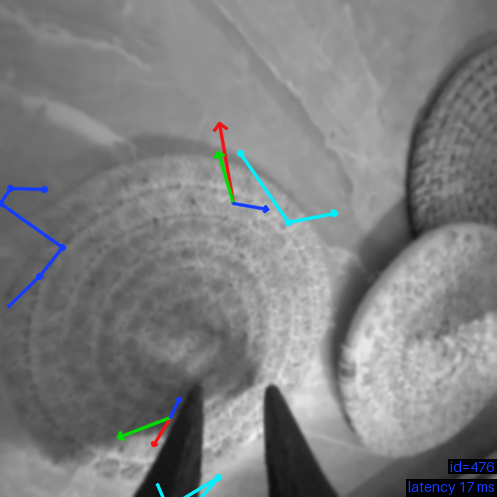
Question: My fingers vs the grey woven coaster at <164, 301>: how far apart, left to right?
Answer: left: 2.1cm

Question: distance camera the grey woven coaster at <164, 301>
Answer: 8.8cm

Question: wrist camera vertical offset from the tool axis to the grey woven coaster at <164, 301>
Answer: up: 3.3cm

